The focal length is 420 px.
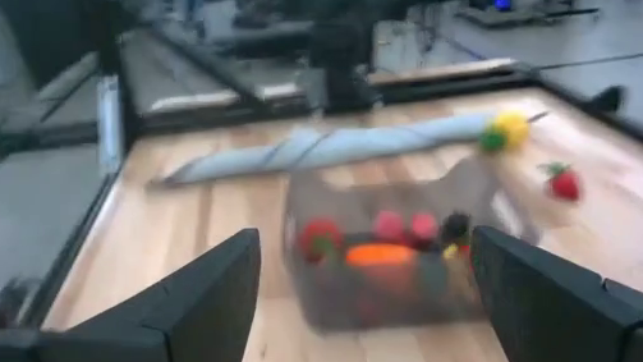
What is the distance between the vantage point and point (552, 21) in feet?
14.209

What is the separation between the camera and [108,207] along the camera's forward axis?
525mm

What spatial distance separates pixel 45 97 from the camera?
3273mm

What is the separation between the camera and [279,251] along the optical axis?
43.3cm

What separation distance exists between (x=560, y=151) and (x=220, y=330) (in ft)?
1.944

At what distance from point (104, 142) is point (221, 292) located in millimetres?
620

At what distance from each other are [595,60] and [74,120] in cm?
379.9

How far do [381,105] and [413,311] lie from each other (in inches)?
17.77

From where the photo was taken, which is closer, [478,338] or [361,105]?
[478,338]

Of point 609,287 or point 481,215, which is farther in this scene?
point 481,215

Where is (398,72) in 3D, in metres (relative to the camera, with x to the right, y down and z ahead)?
(0.155, -0.218, 0.827)

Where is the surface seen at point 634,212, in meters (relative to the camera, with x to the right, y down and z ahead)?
(0.336, 0.034, 0.437)

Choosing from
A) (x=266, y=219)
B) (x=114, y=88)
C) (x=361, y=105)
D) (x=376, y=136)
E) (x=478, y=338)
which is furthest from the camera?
(x=361, y=105)

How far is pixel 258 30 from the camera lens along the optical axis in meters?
1.015

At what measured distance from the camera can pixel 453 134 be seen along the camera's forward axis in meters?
0.595

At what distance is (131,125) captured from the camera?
2.204ft

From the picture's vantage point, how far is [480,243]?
0.332 ft

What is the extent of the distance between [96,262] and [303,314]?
240 millimetres

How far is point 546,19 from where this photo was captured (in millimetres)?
4355

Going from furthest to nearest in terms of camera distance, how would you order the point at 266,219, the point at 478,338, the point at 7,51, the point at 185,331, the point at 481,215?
the point at 7,51
the point at 266,219
the point at 481,215
the point at 478,338
the point at 185,331

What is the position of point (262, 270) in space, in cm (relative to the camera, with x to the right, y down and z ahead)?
(-5.7, 8.7, 40.9)

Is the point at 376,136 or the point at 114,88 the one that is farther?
the point at 114,88

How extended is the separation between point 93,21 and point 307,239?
0.468 metres
